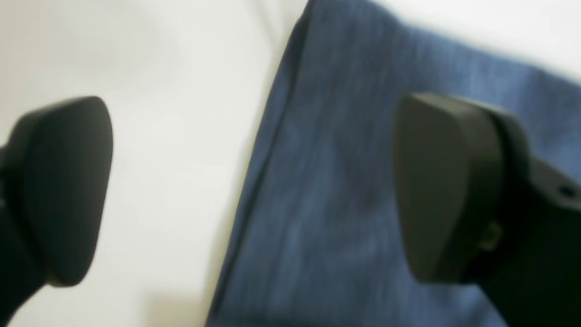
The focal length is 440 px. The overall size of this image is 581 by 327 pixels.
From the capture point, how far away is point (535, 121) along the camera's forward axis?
0.648 ft

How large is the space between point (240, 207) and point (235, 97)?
46 mm

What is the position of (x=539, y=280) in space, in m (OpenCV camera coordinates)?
(0.039, 0.019, 0.073)

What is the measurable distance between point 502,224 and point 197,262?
0.12 metres

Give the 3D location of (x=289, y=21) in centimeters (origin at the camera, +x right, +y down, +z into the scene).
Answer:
(-0.1, -6.2, 19.2)

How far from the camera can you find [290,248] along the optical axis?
179 millimetres

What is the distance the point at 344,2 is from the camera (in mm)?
195

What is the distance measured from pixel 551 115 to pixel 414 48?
2.61 inches

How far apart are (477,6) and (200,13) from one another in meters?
0.12

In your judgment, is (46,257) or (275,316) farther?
(275,316)

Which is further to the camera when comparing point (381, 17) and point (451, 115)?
point (381, 17)

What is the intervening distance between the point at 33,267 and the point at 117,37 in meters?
0.13

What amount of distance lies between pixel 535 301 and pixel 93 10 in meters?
0.19

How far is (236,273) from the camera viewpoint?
0.18m

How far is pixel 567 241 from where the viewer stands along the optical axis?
0.07 metres

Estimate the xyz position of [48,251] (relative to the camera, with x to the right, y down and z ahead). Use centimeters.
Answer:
(-4.3, 1.6, 7.6)

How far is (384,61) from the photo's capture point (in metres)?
0.19

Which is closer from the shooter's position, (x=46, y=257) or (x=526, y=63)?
(x=46, y=257)

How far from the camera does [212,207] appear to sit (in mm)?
179

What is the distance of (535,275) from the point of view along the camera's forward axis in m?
0.07

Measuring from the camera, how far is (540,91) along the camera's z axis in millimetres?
200
